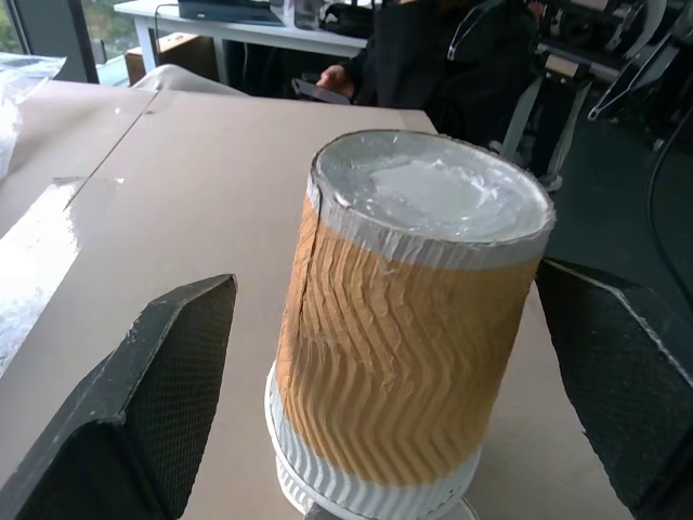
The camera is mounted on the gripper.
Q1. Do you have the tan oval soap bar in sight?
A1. no

Q2. Taking depth into account, what's the distance between the top cup at (416,325) and point (633,492)? Don't guess: give "can't see it" if it isn't shown.
A2. 4.2 cm

